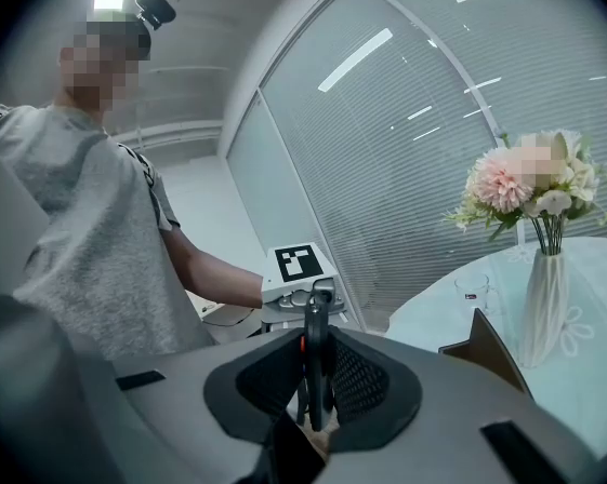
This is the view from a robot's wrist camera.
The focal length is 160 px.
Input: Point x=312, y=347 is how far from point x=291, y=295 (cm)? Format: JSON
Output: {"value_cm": 9.3}
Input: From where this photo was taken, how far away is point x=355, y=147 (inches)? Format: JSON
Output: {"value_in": 31.5}
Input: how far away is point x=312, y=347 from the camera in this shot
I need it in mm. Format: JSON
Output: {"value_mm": 96}
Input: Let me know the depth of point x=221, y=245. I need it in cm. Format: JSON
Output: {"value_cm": 190.4}
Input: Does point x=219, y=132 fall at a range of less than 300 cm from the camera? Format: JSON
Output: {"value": true}
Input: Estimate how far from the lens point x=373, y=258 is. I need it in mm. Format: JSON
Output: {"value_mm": 965}
